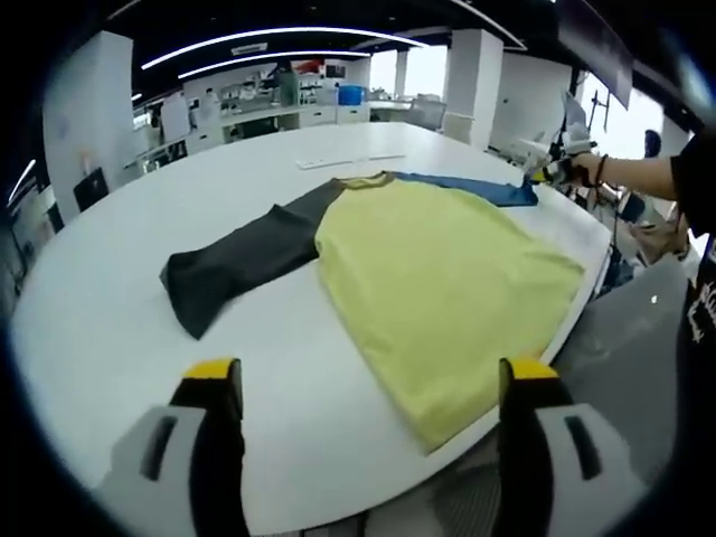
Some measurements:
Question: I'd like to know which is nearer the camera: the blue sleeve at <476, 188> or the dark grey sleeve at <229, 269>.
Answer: the dark grey sleeve

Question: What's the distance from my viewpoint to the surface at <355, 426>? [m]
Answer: about 0.145 metres

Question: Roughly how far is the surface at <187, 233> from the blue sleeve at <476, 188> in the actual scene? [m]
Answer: about 0.594 metres

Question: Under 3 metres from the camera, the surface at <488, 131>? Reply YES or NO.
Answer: NO

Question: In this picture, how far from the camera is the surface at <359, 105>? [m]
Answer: about 2.256 metres

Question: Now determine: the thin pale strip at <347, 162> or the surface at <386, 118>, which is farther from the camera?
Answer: the surface at <386, 118>

